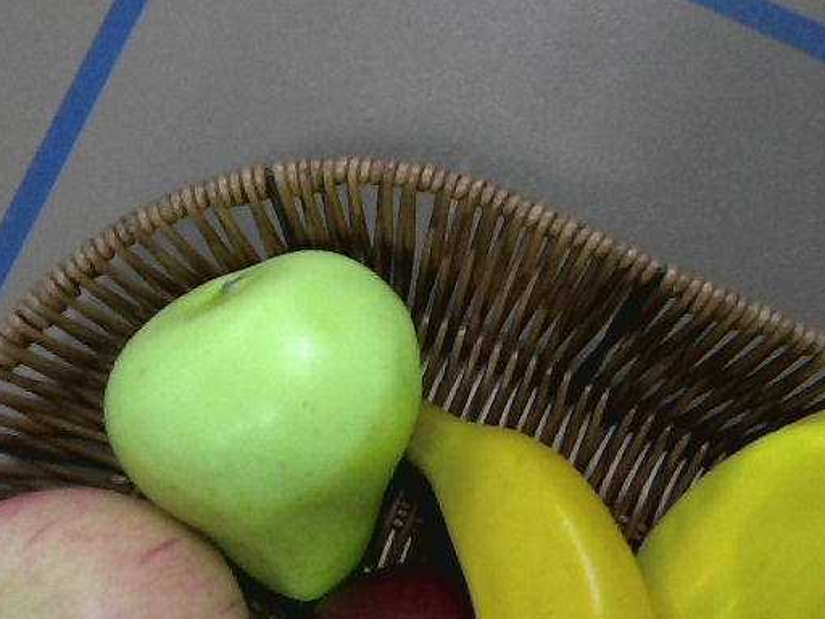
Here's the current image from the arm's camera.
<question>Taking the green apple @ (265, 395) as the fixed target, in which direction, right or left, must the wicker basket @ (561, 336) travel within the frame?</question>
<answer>Left</answer>
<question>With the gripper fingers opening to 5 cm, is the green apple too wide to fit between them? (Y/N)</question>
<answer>Y</answer>
